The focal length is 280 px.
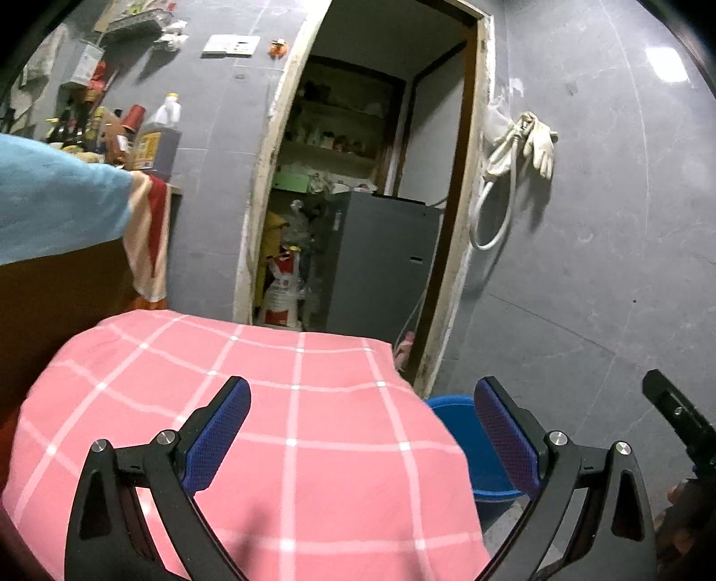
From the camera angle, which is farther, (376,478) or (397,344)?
(397,344)

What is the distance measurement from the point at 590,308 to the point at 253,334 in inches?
31.31

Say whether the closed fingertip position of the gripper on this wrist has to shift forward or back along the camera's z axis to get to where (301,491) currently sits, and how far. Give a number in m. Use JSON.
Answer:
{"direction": "forward", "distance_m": 0.036}

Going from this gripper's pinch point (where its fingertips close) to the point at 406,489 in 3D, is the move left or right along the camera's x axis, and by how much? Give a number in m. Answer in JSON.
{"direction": "right", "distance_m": 0.039}

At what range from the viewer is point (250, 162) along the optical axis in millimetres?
652

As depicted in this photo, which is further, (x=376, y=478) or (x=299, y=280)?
(x=299, y=280)

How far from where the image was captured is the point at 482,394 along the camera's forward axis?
103 mm

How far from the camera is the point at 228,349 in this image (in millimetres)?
355

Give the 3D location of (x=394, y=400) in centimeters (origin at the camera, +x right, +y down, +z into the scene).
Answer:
(3.9, 11.3, 29.6)

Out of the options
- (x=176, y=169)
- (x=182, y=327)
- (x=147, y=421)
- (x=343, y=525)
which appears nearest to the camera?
(x=343, y=525)

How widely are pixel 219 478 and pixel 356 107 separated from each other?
232.1 centimetres

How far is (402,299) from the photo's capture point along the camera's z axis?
134.6 cm

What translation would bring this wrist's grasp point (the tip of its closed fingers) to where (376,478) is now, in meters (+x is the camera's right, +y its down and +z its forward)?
(0.014, 0.113, 0.064)

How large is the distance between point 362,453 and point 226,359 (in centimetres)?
22.2

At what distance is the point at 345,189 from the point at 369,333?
3.797ft

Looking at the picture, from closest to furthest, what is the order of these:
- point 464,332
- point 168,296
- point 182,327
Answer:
point 182,327 → point 168,296 → point 464,332

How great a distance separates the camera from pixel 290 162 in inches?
69.39

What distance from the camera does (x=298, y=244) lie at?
5.757ft

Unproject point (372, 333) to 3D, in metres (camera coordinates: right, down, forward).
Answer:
(0.065, 0.159, 1.343)

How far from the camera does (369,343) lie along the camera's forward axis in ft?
1.509

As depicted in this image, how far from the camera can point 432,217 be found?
128.8cm

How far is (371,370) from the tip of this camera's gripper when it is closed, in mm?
237

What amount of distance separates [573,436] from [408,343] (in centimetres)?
91.1

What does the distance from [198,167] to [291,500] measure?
2.599 feet

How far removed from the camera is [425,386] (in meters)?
1.075

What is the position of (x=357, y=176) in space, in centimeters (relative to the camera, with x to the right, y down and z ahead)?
(-1.6, -96.4, 196.3)

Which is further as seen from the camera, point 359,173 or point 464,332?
point 359,173
